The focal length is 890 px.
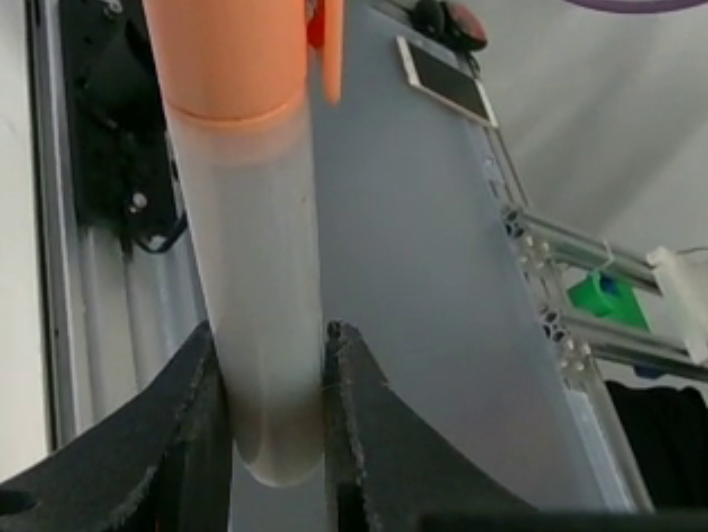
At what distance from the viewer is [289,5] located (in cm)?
9.1

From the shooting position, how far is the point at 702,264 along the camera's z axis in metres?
1.050

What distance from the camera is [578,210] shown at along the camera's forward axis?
171.2 cm

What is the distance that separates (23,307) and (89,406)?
6.5cm

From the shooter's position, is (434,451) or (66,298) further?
(66,298)

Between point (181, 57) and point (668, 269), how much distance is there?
104.6cm

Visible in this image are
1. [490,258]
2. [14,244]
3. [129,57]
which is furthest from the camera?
[490,258]

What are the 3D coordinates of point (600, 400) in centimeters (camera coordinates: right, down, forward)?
(23.1, 12.5, 84.1)

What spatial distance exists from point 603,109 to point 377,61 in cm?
64.9

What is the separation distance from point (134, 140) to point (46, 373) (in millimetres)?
174

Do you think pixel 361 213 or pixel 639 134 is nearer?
pixel 361 213

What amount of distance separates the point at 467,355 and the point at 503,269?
0.498ft

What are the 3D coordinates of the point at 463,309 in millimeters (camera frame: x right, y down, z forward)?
(95, 38, 780)

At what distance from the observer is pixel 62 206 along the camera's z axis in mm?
516

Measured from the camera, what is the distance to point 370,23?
3.110 feet

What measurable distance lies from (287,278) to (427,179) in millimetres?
754

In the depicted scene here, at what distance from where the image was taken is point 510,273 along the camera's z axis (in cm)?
88.0

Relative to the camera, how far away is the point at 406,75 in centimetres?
93.2

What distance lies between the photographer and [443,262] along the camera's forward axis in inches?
31.46

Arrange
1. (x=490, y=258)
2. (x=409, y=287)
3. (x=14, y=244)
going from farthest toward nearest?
(x=490, y=258), (x=409, y=287), (x=14, y=244)

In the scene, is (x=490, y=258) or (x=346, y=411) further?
(x=490, y=258)

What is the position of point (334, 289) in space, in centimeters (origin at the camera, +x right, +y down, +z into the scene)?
(-1.5, 1.7, 66.8)

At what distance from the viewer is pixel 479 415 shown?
719mm
